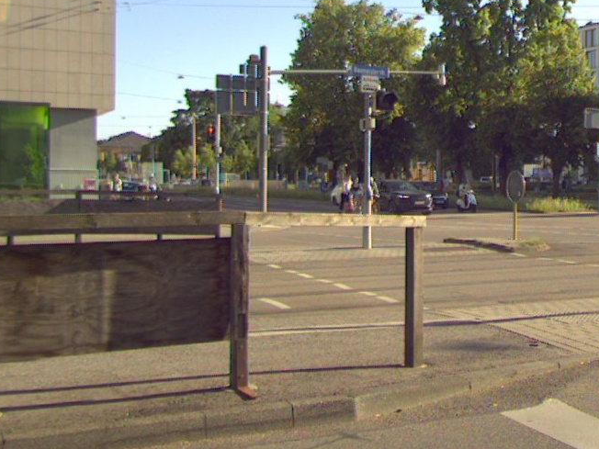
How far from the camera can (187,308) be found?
576 cm

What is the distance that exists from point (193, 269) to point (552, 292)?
19.0 feet

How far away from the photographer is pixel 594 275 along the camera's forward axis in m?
12.3

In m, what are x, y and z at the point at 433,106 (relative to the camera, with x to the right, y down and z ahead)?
(10.23, -8.69, 68.04)

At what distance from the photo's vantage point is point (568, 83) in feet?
177

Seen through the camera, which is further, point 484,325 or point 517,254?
point 517,254

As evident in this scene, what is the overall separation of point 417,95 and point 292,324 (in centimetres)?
6158

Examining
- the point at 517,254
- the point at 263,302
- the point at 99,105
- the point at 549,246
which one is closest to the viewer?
the point at 263,302

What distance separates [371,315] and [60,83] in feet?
107

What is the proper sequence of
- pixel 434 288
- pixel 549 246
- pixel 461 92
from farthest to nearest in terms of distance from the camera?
pixel 461 92, pixel 549 246, pixel 434 288

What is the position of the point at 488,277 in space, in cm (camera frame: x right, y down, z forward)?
(256, 70, 1203)

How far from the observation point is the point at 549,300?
924 cm

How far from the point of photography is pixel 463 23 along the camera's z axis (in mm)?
63233

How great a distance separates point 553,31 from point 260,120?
2823 cm

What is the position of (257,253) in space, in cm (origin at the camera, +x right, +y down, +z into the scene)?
(-64, 47, 1576)

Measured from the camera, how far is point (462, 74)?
6607 cm

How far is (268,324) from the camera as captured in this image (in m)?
8.04

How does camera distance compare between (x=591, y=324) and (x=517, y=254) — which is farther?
(x=517, y=254)

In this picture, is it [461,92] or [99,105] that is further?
[461,92]

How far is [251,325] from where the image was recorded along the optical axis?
8.09m

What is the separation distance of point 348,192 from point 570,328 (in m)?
33.1

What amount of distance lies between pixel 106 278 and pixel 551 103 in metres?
52.9

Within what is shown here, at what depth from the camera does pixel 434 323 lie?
816cm
